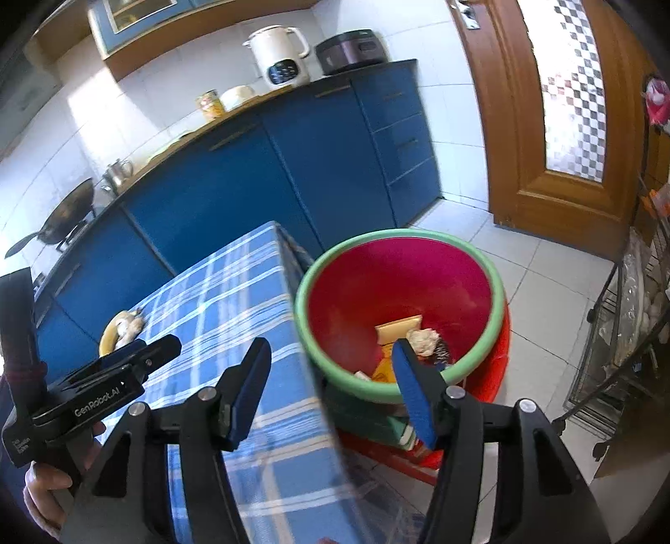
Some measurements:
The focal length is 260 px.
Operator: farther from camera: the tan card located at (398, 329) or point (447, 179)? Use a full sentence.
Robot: Comparing how far the tan card located at (398, 329) and point (447, 179) are from the camera, the farther is point (447, 179).
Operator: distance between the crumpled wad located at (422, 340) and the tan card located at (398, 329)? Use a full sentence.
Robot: The real-world distance between the crumpled wad located at (422, 340) and the tan card located at (398, 329) is approximately 8.2 cm.
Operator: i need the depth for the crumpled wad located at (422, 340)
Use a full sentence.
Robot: The distance from the camera to the crumpled wad located at (422, 340) is 41.2 cm.
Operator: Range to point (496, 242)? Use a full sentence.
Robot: From where the picture was taken, point (496, 242) is about 95.3 cm away.
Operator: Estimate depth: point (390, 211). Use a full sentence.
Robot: The scene depth at point (390, 211) is 110.5 cm.
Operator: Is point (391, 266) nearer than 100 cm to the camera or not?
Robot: yes
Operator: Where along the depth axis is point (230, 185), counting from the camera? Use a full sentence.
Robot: Looking through the camera, point (230, 185) is about 67.2 cm away.
